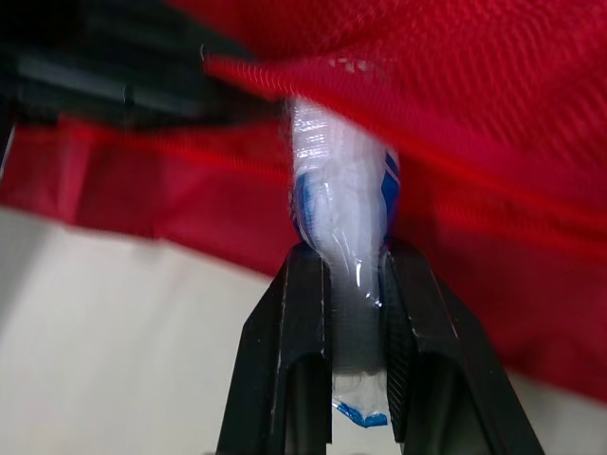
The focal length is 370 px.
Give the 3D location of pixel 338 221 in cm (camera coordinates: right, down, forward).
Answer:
(0.6, -0.1, 7.7)

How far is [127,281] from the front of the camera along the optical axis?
155mm

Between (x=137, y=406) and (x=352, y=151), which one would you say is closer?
(x=352, y=151)

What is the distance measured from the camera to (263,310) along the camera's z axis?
6.7 cm

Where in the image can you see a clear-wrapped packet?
[341, 193]

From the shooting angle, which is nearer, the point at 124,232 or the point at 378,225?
the point at 378,225

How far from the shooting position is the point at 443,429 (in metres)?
0.060

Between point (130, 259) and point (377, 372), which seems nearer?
point (377, 372)

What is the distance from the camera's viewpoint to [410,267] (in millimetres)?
71

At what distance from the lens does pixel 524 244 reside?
0.306 feet

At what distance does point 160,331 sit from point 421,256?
110 millimetres

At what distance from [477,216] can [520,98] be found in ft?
0.099

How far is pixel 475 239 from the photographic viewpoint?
0.318ft

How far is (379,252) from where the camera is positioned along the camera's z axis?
77 mm

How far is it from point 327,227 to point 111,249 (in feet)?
0.407

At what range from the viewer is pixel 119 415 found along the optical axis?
0.138 m

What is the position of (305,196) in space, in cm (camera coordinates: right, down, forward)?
(0.0, -0.6, 8.0)
